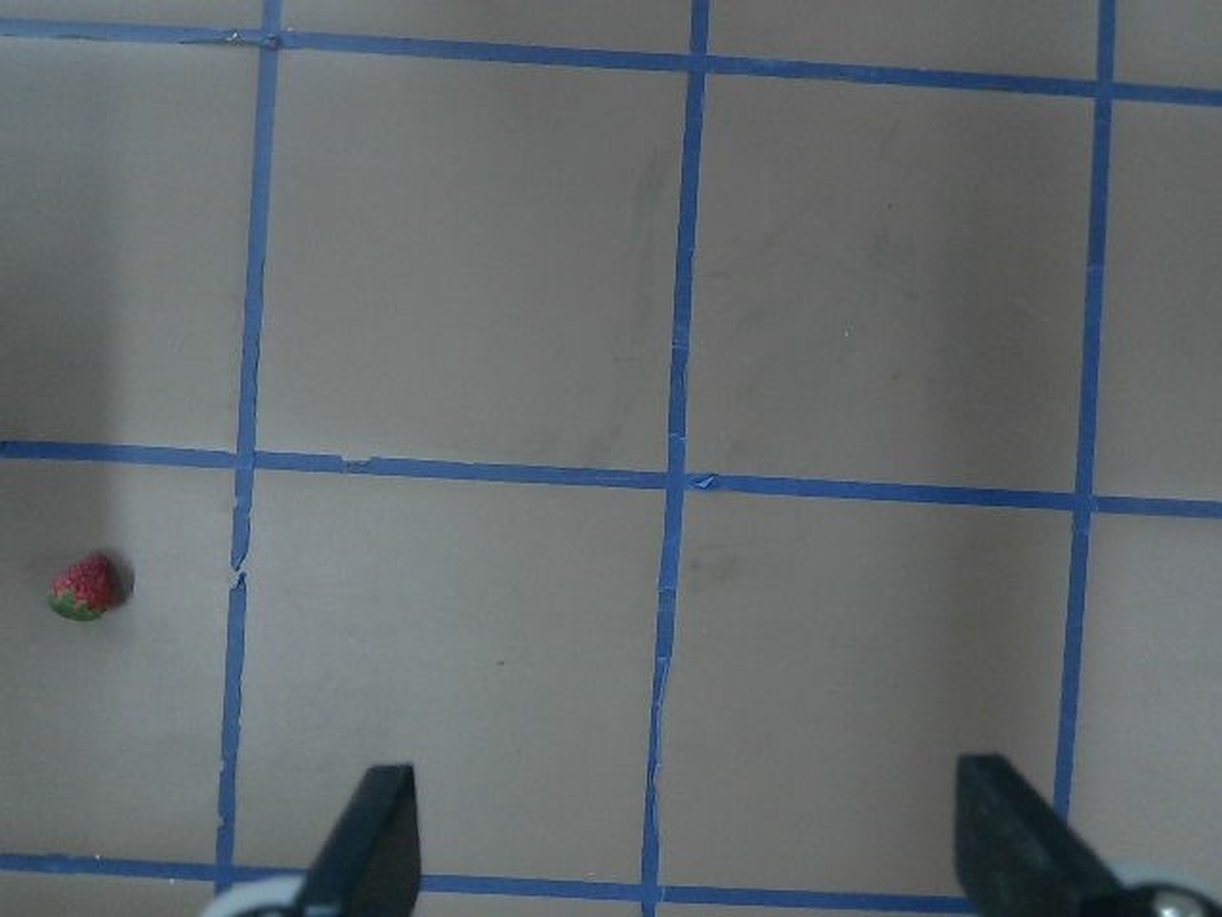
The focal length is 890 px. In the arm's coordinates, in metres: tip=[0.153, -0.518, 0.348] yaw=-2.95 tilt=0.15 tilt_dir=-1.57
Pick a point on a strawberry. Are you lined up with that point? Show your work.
Strawberry: at (86, 587)
Spot straight below the gripper: (625, 591)
Error right in the picture ≈ -0.290 m
Error up in the picture ≈ 0.010 m
Picture right, in the arm's axes = (cos(yaw), sin(yaw)) = (cos(-2.95), sin(-2.95)) = (-0.982, -0.190)
Picture up, in the arm's axes = (-sin(yaw), cos(yaw)) = (0.190, -0.982)
Move = error right × picture right + error up × picture up = -0.290 × (-0.982, -0.190) + 0.010 × (0.190, -0.982) = (0.287, 0.045) m
Goal = tip + move = (0.153, -0.518) + (0.287, 0.045) = (0.440, -0.473) m
Length of the move = √(0.287² + 0.045²) = 0.291 m
Lined up (within 0.02 m)? 0.291 ≥ 0.02, so no
